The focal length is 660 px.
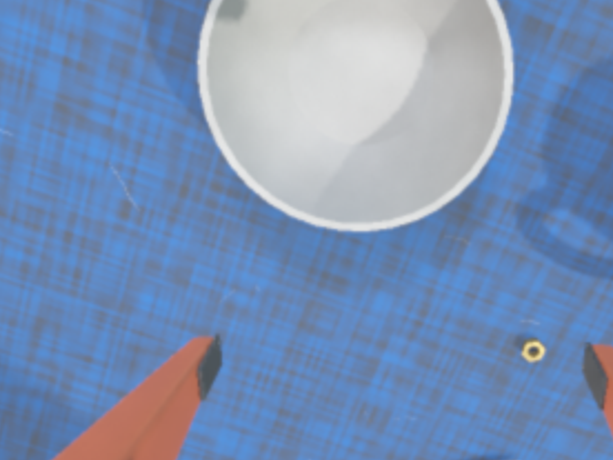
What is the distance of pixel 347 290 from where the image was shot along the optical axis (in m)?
0.31

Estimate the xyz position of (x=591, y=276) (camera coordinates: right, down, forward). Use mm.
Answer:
(134, 22, 293)

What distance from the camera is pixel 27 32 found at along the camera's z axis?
0.29m

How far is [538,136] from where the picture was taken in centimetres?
27.6

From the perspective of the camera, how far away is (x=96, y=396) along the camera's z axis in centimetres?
34.8

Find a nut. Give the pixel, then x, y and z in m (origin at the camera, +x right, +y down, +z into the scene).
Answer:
(531, 354), at (0.110, 0.060, 0.307)

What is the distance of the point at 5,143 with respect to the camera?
31.0cm

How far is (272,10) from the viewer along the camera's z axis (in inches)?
10.31

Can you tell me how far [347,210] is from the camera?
266 mm

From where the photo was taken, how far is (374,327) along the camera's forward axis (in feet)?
1.03

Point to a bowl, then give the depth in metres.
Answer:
(356,70), 0.275 metres
